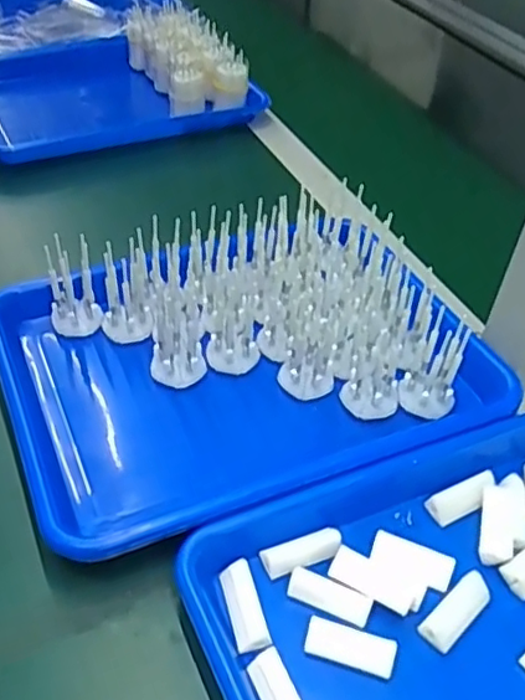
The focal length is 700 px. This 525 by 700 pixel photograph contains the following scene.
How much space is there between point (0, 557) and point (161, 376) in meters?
0.159

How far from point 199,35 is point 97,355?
498mm

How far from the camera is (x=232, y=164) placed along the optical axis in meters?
0.813

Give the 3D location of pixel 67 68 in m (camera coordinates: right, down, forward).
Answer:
(-0.255, -0.367, 0.907)

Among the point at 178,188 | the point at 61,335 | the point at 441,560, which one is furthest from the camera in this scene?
the point at 178,188

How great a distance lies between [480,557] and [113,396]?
0.268m

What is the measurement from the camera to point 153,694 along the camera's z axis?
1.179 feet

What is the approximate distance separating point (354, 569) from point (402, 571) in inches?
1.08

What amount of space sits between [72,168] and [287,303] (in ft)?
1.090

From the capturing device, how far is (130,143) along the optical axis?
765 millimetres

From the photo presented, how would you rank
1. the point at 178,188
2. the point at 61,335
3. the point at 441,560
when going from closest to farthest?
the point at 441,560 < the point at 61,335 < the point at 178,188

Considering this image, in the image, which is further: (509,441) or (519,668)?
(509,441)

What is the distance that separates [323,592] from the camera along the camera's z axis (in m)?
0.390

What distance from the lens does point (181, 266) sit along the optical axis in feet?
1.778

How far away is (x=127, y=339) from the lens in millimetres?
524

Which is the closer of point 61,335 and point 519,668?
point 519,668

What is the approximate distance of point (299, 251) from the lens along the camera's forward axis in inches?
22.26

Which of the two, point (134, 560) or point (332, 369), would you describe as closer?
point (134, 560)

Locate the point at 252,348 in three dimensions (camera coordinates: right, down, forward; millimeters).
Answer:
(-8, -1, 511)

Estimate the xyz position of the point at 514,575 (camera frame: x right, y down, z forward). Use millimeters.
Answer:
(143, 129, 409)

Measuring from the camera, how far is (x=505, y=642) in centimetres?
38.4

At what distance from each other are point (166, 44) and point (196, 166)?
15.5 centimetres

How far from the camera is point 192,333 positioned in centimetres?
49.1
